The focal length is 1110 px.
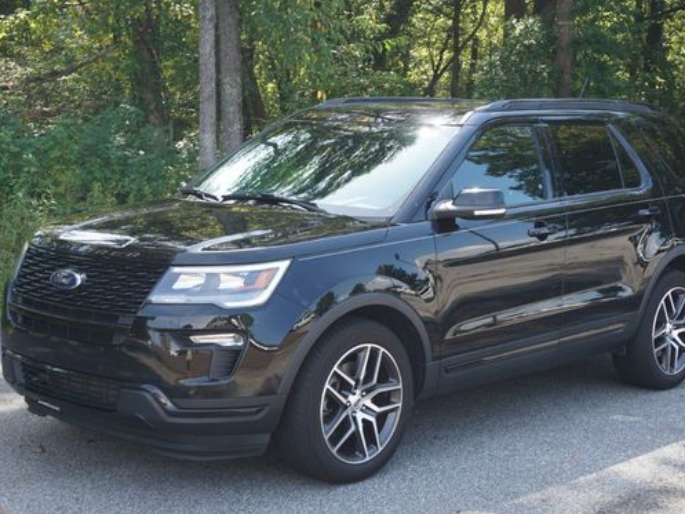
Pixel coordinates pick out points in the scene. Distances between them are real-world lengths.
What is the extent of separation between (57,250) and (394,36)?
19.9m

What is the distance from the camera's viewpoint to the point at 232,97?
1436cm

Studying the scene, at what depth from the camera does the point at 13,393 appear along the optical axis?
6.99 m

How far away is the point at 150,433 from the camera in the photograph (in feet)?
16.7

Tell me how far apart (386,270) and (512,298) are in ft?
3.33

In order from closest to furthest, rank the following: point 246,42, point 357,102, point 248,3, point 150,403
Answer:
point 150,403
point 357,102
point 248,3
point 246,42

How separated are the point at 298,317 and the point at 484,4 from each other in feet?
82.5

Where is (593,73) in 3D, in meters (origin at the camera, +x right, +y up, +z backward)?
(4.50, 3.29, -19.82)

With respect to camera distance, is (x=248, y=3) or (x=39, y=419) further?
(x=248, y=3)

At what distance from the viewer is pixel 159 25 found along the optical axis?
17.3m

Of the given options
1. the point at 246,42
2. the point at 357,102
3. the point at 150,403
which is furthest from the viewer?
the point at 246,42

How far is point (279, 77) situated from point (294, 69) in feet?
8.33

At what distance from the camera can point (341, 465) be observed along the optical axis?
538cm

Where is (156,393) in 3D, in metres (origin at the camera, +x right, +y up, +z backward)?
(-0.84, -0.62, -5.00)

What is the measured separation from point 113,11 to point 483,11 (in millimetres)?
14825

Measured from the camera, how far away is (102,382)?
16.9ft

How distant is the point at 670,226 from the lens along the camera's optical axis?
7347mm

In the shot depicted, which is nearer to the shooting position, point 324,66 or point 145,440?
point 145,440

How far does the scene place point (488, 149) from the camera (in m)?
6.33

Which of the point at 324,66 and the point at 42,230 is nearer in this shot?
the point at 42,230

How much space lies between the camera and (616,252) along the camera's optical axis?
22.7 feet

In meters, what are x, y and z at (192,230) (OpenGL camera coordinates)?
(-0.75, 0.13, -5.51)

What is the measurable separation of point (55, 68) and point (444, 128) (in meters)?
13.3
